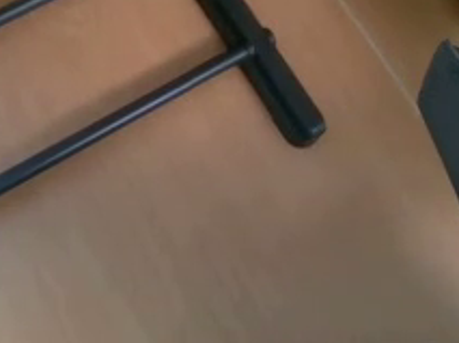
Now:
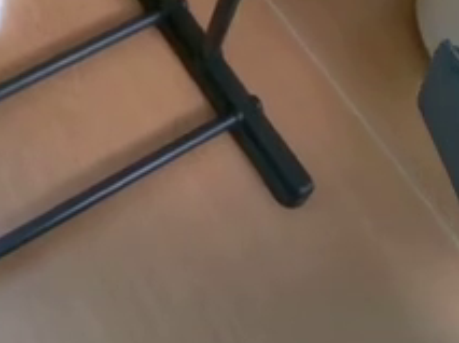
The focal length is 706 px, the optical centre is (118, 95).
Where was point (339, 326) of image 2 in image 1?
[345, 272]
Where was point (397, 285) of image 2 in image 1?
[407, 230]
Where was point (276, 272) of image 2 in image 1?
[283, 215]
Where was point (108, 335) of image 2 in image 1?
[107, 278]
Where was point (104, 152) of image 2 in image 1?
[105, 85]
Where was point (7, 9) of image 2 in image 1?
out of view
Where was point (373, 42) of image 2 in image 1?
out of view
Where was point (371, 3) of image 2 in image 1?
out of view
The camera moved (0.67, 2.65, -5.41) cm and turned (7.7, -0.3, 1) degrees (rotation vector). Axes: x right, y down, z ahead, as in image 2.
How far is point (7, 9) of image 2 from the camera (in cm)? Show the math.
Same point in image 1: out of view, so can't triangulate
Estimated depth ≈ 88.9 cm
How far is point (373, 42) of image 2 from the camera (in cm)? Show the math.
Same point in image 1: out of view, so can't triangulate
Estimated depth ≈ 90.3 cm
